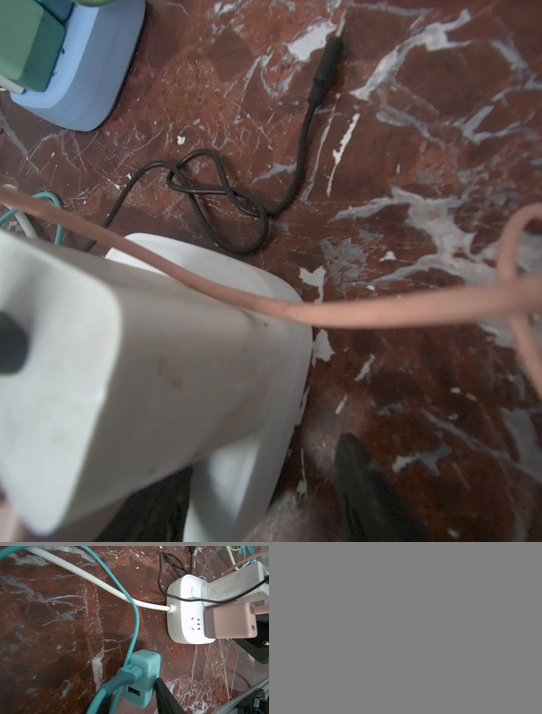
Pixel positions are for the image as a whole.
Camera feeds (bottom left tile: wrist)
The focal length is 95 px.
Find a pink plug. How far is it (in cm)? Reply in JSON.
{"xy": [229, 621], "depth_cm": 11.9}
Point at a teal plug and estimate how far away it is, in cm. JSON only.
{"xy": [144, 677], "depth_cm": 8.4}
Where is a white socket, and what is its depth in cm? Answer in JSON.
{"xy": [183, 621], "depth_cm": 12.8}
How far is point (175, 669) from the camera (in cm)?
15.7
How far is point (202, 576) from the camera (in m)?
0.210
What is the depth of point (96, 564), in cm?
10.9
